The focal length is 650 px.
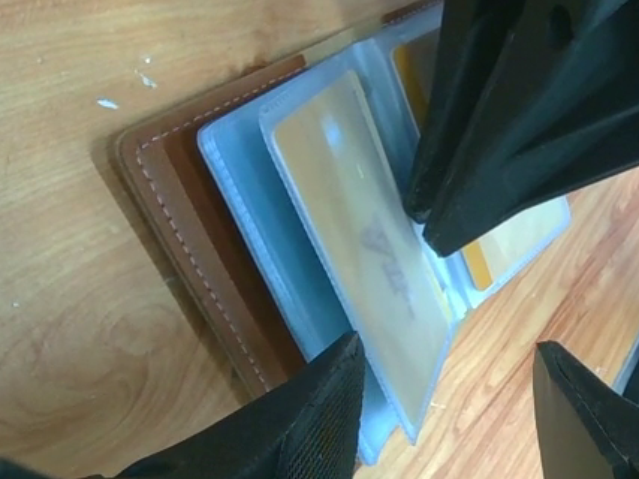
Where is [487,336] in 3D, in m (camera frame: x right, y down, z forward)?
(0.063, 0.036, 0.235)

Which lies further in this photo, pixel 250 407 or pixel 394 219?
pixel 394 219

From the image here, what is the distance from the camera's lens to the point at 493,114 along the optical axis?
15.5cm

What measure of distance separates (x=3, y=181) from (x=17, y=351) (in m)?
0.030

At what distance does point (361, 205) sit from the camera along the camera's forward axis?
6.75 inches

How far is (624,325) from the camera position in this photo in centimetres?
33.7

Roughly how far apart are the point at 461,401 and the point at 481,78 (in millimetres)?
114

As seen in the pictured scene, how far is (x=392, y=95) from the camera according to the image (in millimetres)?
190

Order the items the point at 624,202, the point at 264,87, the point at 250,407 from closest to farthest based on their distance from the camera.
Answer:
1. the point at 250,407
2. the point at 264,87
3. the point at 624,202

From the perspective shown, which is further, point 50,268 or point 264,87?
point 264,87

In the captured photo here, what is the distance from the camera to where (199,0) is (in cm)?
16.0

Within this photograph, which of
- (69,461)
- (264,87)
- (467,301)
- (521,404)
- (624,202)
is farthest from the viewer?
(624,202)

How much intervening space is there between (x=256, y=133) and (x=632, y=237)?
282 millimetres

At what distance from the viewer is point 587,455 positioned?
0.266 feet

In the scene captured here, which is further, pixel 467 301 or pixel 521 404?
pixel 521 404

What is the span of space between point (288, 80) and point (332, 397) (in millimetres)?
91

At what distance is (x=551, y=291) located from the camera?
275mm

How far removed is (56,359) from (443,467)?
13.2 centimetres

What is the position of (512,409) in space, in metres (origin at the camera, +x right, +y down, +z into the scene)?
(0.076, 0.067, 0.245)

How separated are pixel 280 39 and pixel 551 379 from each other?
113mm

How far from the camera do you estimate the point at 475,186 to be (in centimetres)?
16.8

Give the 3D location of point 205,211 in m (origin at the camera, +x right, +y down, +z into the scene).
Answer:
(-0.023, -0.006, 0.144)

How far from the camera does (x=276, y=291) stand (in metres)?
0.151
